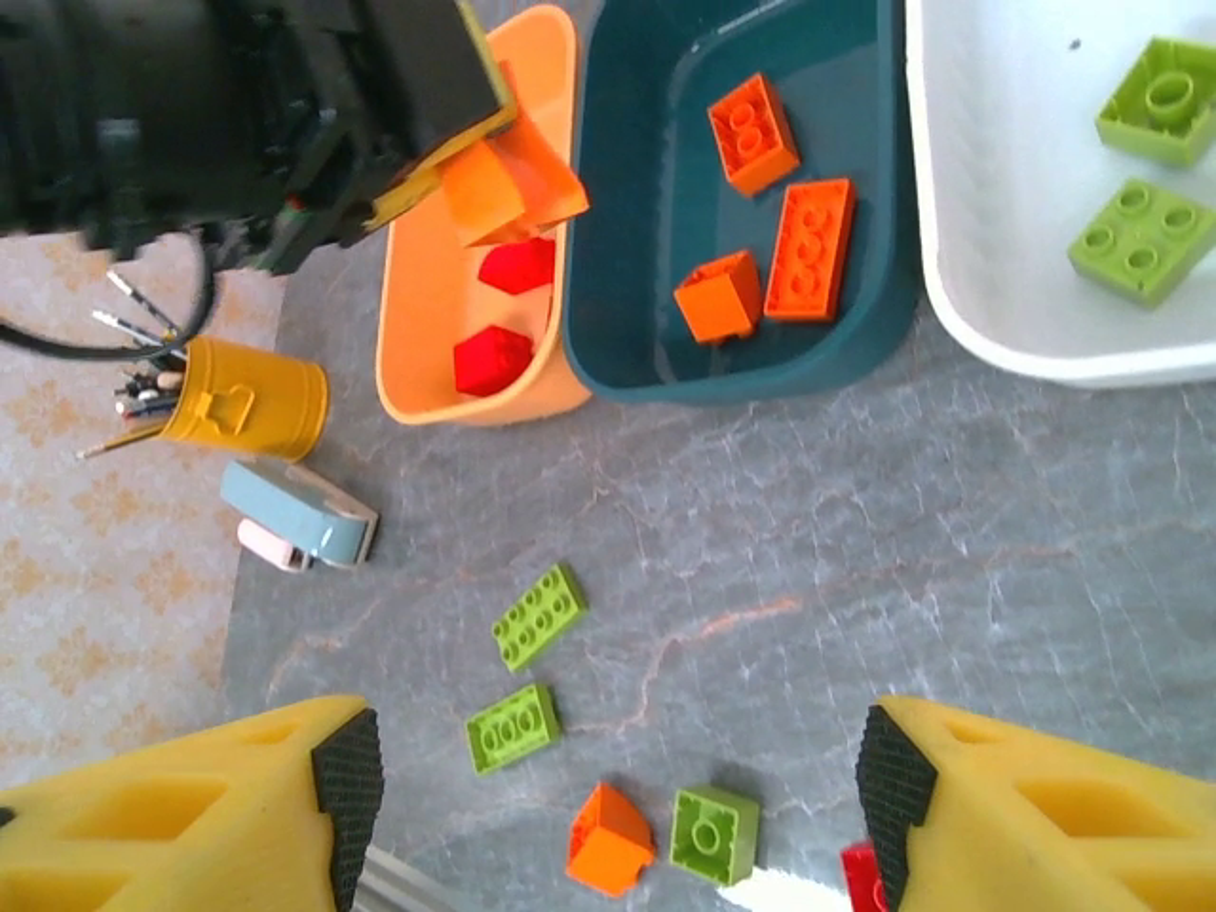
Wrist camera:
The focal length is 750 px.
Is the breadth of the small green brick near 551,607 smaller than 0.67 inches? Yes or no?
No.
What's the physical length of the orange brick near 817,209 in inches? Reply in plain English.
Around 2.7 inches long.
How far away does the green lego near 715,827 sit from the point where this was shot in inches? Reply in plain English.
The depth is 12.4 inches.
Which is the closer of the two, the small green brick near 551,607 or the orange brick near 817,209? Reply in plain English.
The orange brick is closer.
